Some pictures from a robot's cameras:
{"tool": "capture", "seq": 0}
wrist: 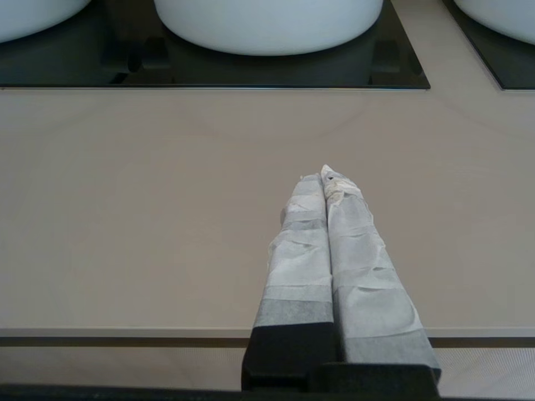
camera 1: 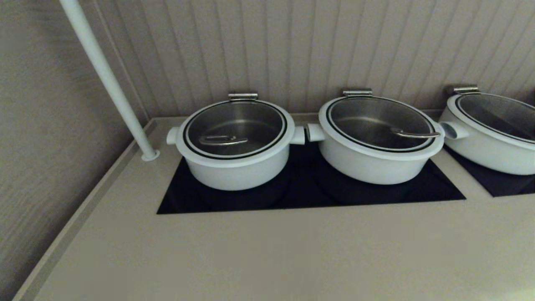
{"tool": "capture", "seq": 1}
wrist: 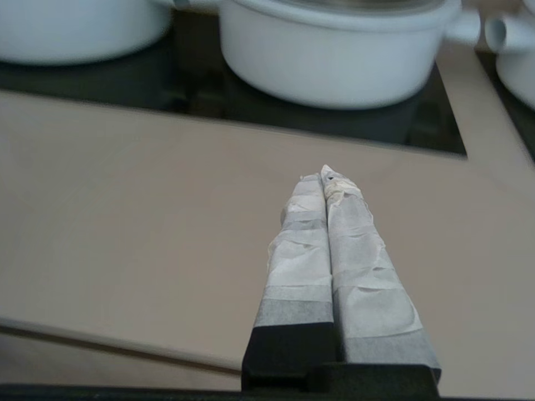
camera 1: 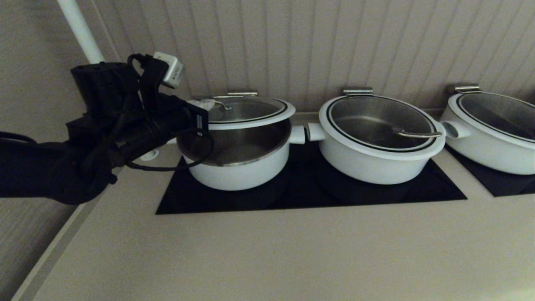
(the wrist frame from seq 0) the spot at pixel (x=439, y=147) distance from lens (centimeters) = 33.1
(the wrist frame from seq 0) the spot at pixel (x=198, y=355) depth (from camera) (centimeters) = 23.3
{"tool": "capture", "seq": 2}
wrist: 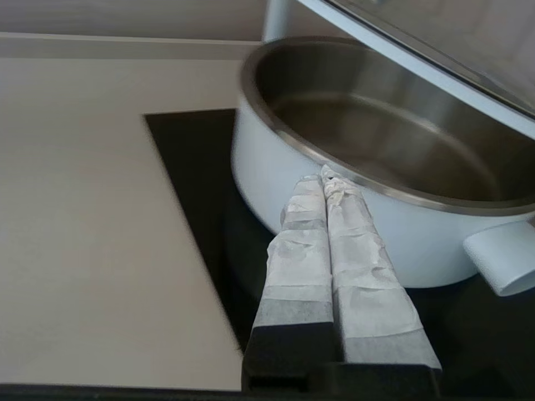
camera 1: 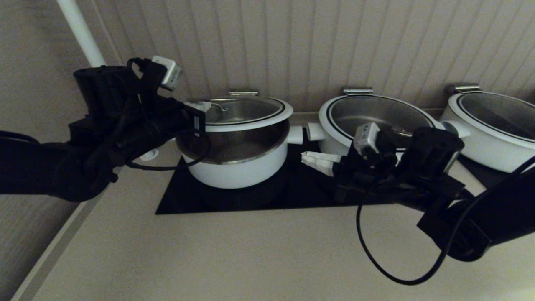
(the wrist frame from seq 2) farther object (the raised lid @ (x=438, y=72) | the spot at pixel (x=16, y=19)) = spot at pixel (x=16, y=19)
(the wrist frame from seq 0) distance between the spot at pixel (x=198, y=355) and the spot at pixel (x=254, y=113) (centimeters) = 23.7
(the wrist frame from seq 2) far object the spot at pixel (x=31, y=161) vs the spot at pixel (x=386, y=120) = spot at pixel (x=386, y=120)
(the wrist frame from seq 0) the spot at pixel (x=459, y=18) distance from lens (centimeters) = 48.9
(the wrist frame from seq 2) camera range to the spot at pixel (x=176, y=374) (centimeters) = 23.9
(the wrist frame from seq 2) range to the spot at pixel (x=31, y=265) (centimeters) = 28.6
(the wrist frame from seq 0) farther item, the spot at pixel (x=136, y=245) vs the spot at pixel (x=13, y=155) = spot at pixel (x=13, y=155)
